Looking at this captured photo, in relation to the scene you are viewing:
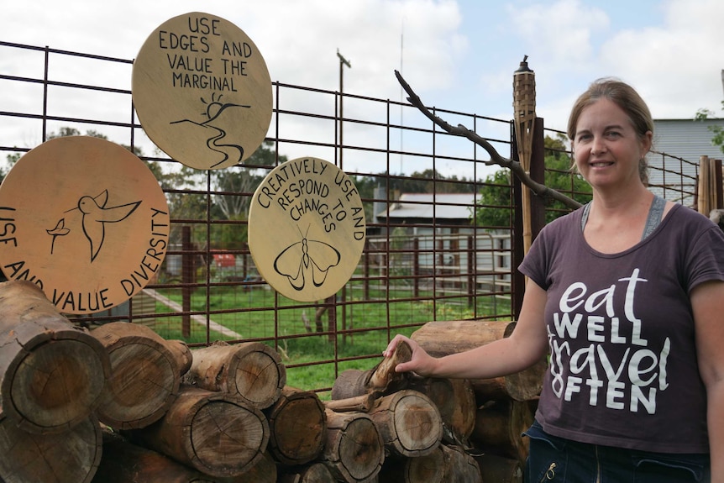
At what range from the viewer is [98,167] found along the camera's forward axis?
2541mm

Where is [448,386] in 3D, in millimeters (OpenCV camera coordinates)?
(411, 693, 2951)

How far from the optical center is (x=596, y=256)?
1.49 meters

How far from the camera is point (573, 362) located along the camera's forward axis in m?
1.49

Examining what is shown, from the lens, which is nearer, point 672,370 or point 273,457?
point 672,370

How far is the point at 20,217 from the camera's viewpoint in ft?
7.68

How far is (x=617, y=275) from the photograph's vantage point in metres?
1.43

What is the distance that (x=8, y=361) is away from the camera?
4.94ft

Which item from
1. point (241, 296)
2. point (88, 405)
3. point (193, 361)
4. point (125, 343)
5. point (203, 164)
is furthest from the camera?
point (241, 296)

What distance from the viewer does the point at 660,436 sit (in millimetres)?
1356

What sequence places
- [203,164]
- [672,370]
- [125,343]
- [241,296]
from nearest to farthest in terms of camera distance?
[672,370] → [125,343] → [203,164] → [241,296]

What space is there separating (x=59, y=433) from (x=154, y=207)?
121 centimetres

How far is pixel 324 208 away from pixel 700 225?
6.81 ft

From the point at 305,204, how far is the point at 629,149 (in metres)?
1.90

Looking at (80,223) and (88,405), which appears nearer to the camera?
(88,405)

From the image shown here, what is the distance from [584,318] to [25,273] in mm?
2011

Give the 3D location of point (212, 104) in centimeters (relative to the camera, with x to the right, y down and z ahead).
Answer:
(-71, -65, 294)

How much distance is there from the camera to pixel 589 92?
1527mm

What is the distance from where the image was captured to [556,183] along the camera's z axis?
34.7ft

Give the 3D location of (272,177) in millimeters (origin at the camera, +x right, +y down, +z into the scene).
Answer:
(-434, -309, 3000)

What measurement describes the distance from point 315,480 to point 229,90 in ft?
5.99

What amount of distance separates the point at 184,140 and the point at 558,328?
2.01 m

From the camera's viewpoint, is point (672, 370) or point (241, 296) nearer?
point (672, 370)
